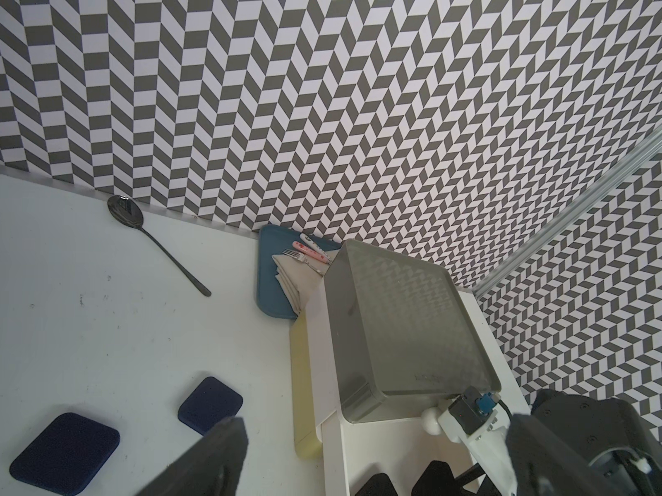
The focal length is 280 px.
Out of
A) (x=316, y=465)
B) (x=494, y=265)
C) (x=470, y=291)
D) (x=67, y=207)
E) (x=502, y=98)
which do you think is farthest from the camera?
(x=470, y=291)

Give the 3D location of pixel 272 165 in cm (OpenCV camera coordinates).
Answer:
(-10.0, -13.6, 52.6)

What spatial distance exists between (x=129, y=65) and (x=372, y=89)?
0.331 meters

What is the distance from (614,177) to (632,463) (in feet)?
2.555

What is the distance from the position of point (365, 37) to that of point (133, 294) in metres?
0.472

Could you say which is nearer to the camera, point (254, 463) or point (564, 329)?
point (254, 463)

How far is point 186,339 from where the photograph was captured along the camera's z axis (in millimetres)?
411

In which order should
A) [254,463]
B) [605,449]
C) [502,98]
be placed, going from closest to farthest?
[605,449] → [254,463] → [502,98]

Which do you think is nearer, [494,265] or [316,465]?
[316,465]

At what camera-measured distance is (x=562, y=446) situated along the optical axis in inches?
2.59

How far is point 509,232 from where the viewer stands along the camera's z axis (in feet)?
2.501

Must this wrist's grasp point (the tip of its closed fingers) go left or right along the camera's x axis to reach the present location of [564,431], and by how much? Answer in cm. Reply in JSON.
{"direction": "right", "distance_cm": 15.4}

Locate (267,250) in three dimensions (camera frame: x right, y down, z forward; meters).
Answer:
(-0.122, 0.007, 0.568)

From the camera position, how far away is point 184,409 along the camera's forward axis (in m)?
0.345

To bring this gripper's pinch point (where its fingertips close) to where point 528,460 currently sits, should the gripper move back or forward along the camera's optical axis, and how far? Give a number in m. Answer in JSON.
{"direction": "back", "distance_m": 0.023}

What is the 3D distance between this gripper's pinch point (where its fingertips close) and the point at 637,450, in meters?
0.207

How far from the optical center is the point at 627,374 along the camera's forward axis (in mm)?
547

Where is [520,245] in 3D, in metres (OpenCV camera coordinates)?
(0.589, -0.008, 0.806)

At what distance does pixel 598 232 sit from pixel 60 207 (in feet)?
3.620

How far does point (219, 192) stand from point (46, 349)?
308 millimetres

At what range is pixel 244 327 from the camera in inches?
18.12

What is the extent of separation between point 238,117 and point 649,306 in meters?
0.916

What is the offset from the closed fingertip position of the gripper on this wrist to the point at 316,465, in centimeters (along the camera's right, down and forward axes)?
(-3.1, 23.0, 28.6)

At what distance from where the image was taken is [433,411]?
0.297 meters

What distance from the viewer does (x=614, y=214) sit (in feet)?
2.088

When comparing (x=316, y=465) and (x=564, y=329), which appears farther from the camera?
(x=564, y=329)

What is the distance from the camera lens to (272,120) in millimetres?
471
